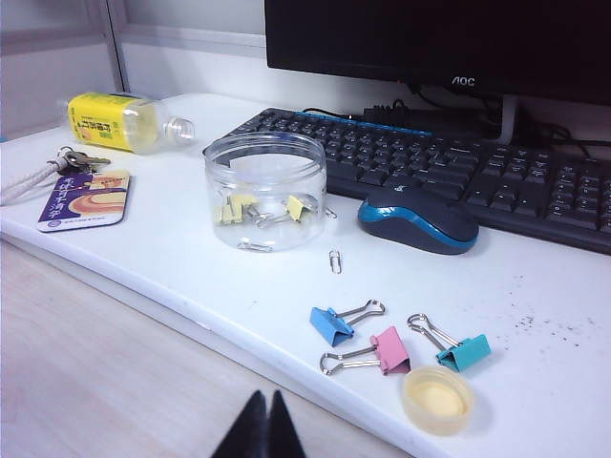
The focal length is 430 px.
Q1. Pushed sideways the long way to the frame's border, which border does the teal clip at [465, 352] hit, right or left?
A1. left

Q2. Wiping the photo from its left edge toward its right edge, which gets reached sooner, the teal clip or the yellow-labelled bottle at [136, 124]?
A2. the yellow-labelled bottle

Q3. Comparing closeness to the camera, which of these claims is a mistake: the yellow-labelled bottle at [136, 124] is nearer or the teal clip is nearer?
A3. the yellow-labelled bottle is nearer

